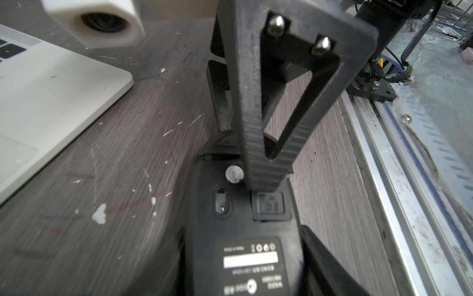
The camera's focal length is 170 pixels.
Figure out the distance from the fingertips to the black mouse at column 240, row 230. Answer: Approx. 0.027 meters.
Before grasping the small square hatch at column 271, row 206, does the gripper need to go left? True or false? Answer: False.
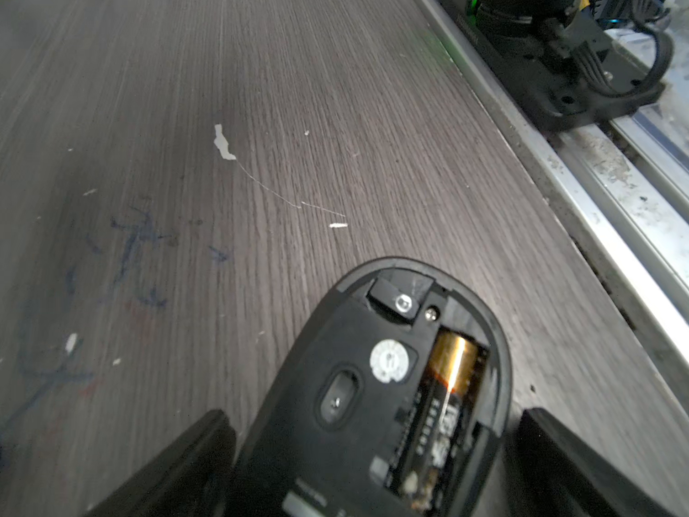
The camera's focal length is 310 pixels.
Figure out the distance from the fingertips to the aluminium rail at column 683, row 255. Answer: Approx. 0.139 meters.
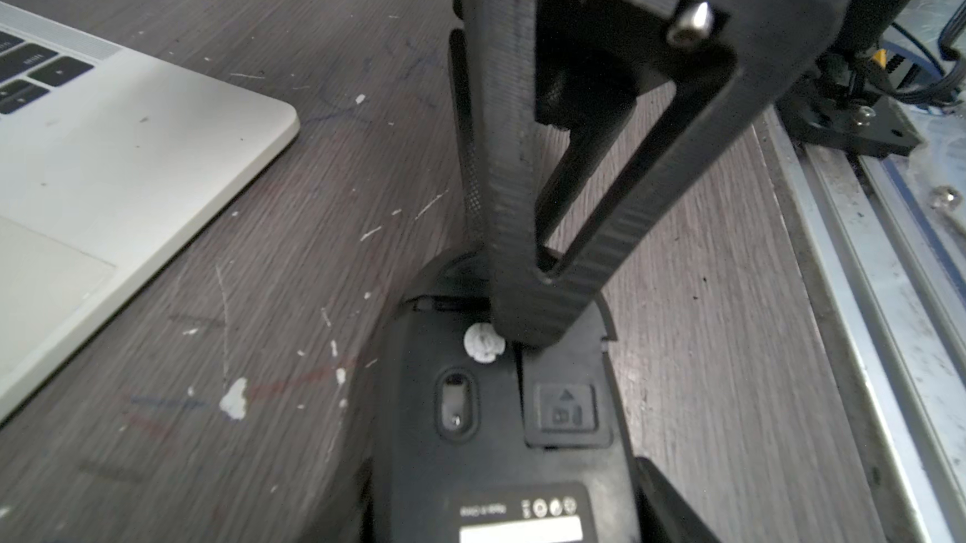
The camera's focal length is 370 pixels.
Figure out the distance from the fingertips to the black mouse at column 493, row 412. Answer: Approx. 0.028 meters.
